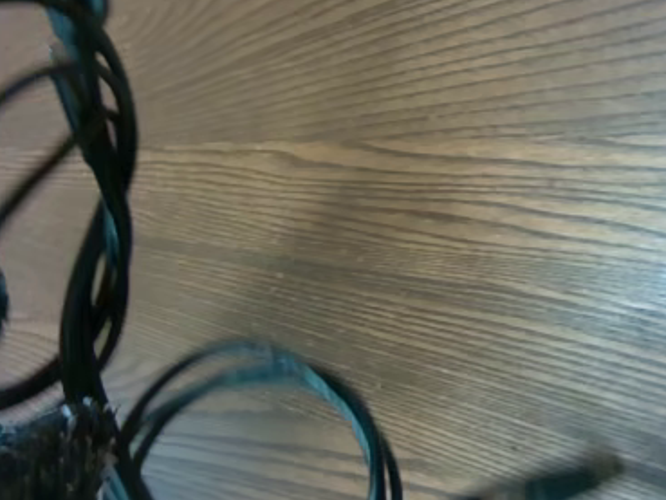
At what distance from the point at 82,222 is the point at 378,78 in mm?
336

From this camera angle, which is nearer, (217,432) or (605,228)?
(605,228)

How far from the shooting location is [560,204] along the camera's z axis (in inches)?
10.13

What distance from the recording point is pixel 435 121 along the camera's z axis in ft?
1.01

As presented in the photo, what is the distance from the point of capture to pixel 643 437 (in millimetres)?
227

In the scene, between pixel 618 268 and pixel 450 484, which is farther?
pixel 450 484

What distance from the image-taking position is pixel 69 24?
204mm

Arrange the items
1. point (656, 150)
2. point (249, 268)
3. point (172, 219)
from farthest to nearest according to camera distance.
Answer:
point (172, 219), point (249, 268), point (656, 150)

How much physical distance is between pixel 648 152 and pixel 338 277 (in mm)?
180

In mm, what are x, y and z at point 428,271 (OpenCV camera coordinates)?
(50, 11, 302)

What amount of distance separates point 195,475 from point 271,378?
0.328 feet

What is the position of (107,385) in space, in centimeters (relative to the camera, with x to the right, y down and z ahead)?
(-17.8, 10.8, 49.8)

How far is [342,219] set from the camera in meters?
0.34

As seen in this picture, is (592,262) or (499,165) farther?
(499,165)

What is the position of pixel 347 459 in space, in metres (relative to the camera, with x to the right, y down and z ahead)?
(0.009, 0.115, 0.329)

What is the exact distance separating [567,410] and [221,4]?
371 mm

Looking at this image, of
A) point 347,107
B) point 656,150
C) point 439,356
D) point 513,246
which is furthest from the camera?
point 347,107

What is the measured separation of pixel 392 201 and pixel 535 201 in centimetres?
8.3

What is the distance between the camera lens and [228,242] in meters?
0.41

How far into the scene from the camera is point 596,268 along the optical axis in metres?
0.24

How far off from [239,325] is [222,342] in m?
0.02

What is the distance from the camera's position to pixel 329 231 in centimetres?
35.1

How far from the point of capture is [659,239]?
0.23m
